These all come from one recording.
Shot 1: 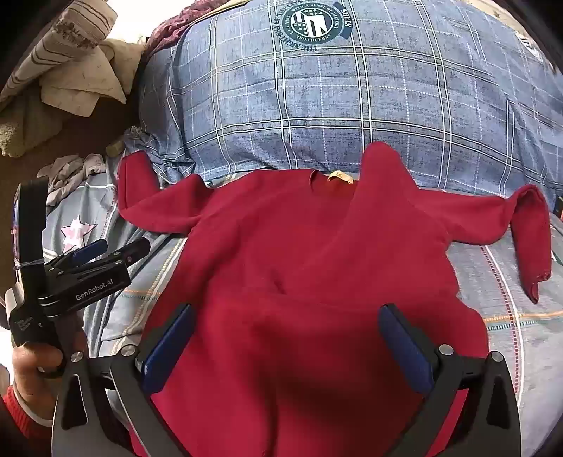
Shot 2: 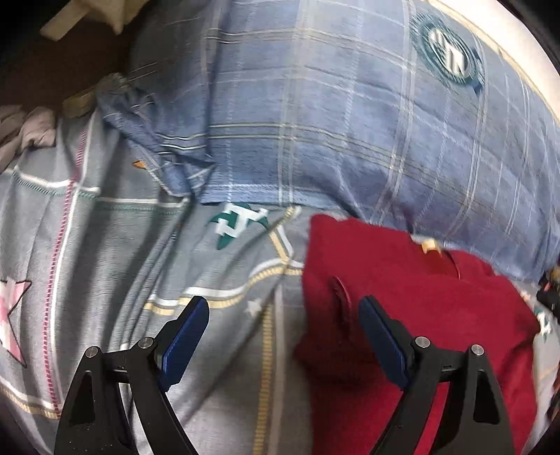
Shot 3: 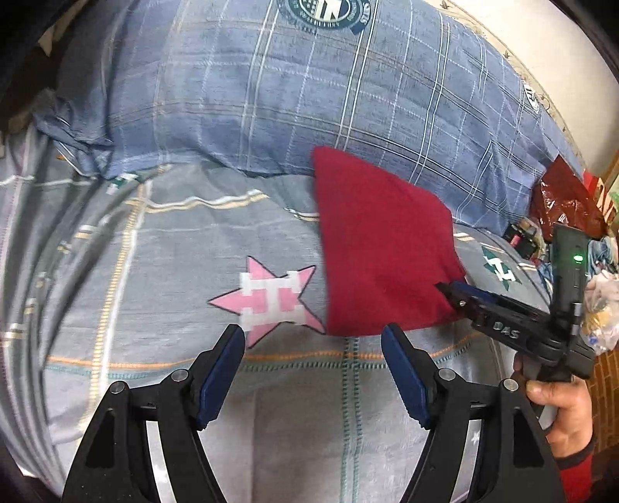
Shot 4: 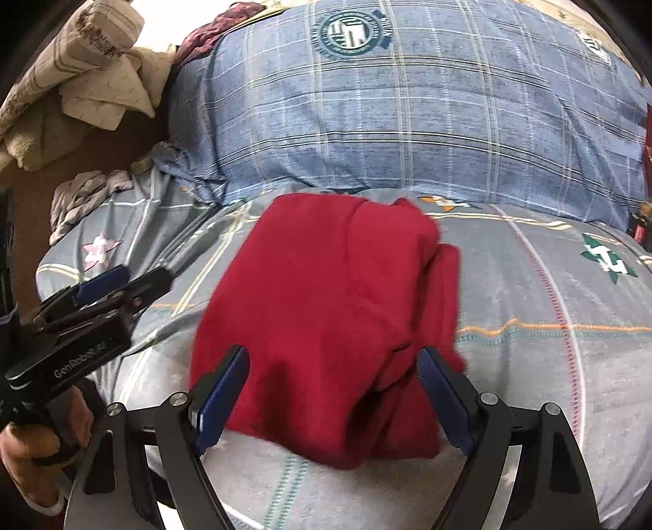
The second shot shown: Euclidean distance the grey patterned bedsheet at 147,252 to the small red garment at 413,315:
27 cm
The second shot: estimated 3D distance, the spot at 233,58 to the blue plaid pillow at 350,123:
19 cm
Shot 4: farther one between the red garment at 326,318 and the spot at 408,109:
the spot at 408,109
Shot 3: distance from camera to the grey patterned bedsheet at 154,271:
21 cm
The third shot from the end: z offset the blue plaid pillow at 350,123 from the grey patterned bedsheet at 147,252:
4 cm
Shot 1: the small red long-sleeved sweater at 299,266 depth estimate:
21 cm
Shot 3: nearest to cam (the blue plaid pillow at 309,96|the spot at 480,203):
the blue plaid pillow at 309,96
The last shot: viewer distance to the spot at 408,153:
38 cm
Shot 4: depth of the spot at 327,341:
13 cm
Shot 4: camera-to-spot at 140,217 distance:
37 cm
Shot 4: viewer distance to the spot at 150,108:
44 cm
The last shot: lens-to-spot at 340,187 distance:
45 cm
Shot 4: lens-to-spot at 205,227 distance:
40 cm
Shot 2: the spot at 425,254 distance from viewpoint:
27 cm
